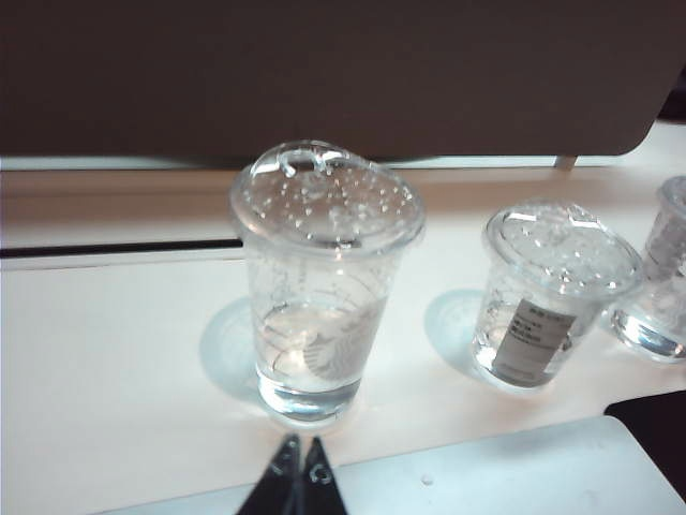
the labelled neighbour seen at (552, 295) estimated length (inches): 5
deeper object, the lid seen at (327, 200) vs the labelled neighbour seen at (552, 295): labelled neighbour
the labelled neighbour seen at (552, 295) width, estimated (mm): 83
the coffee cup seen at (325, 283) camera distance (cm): 22
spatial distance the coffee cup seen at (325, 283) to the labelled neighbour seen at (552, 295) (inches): 5
